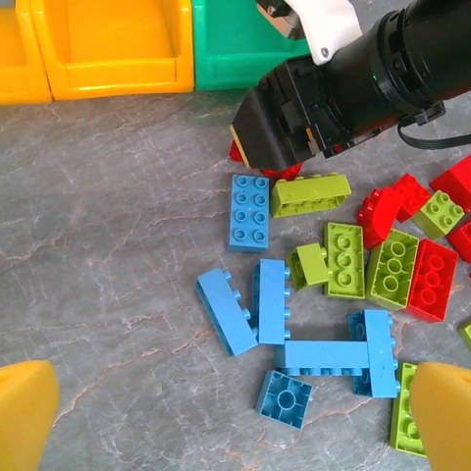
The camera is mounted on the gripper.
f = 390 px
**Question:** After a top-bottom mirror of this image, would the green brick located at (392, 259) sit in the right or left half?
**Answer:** right

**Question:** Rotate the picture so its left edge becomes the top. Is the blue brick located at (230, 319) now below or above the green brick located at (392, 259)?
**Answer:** above

